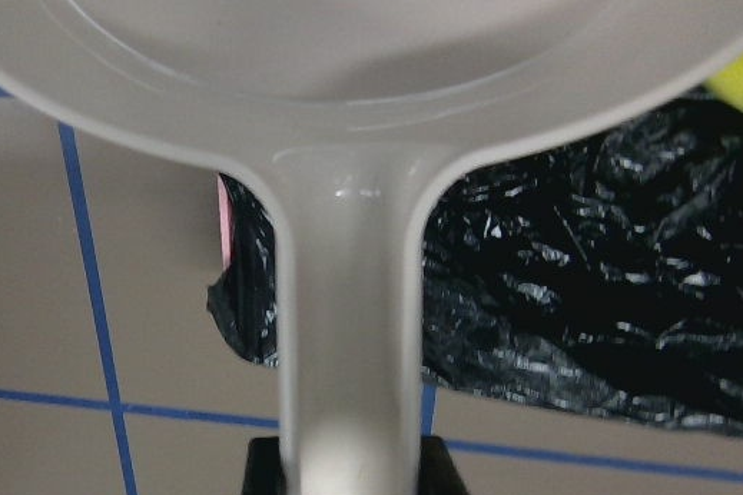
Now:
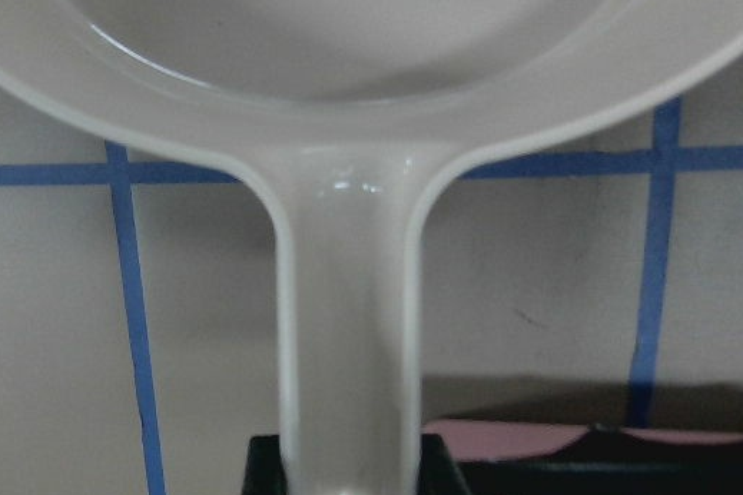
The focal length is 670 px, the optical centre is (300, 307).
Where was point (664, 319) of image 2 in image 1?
out of view
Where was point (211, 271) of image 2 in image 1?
out of view
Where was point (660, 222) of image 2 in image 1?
out of view
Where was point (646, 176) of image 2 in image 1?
out of view
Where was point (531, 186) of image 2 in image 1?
out of view
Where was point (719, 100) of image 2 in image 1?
out of view
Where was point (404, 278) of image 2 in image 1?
moved
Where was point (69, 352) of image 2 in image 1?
out of view
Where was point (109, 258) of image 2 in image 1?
out of view
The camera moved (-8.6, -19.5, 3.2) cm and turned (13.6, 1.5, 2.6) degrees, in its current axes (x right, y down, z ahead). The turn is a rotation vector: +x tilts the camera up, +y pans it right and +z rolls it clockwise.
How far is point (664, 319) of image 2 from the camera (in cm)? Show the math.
In image 1: out of view, so can't triangulate
Depth by eye ~ 29.9 cm
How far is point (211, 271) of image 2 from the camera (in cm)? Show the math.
In image 1: out of view, so can't triangulate
Depth by eye ~ 31.6 cm
